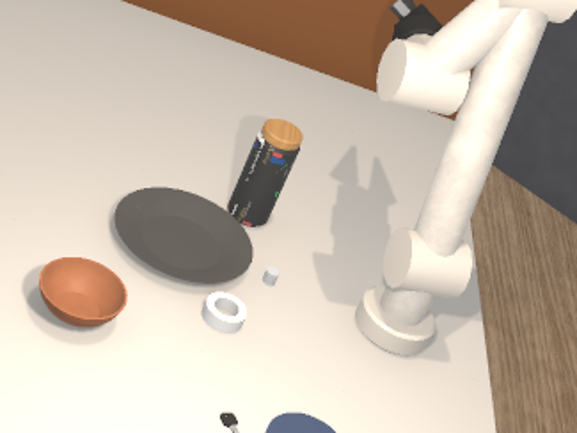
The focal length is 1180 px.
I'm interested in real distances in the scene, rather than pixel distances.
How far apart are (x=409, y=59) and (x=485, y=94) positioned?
0.339 feet

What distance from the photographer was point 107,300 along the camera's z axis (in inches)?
54.99

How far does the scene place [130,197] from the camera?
5.133 feet

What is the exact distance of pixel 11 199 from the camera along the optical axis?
4.915ft

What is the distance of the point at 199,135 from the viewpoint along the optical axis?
1.785 meters

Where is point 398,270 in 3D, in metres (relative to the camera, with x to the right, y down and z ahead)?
(0.136, 0.067, 1.493)

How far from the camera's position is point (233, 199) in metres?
1.635

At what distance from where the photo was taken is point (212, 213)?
1612 mm

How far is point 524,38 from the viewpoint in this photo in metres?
1.382

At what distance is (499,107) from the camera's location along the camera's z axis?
4.635ft

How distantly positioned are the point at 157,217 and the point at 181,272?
0.116 metres

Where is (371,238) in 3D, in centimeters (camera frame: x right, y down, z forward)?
(12.1, 3.2, 173.5)

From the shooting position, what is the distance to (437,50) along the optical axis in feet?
4.576

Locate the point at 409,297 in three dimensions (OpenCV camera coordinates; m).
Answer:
(0.151, 0.101, 1.514)
